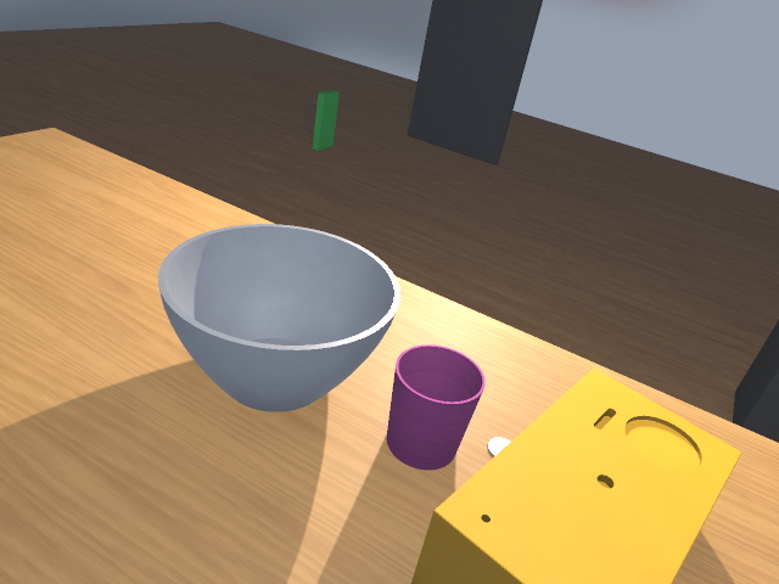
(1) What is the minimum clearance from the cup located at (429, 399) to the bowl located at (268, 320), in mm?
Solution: ~17 millimeters.
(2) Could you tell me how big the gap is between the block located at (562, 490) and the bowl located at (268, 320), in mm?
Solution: ~112 millimeters.
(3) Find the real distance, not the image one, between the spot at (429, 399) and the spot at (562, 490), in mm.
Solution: ~100 millimeters.
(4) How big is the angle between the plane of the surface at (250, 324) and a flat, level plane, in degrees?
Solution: ~56°.
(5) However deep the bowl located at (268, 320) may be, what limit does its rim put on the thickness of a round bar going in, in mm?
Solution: ~166 millimeters.
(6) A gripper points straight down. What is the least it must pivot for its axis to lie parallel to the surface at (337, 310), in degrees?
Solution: ~29°.
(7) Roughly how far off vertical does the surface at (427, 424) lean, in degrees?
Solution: ~4°.
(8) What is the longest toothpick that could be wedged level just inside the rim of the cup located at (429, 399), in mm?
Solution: ~60 millimeters.
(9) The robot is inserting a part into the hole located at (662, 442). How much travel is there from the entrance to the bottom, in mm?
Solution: ~4 millimeters.
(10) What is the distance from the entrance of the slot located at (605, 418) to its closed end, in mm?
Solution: ~7 millimeters.
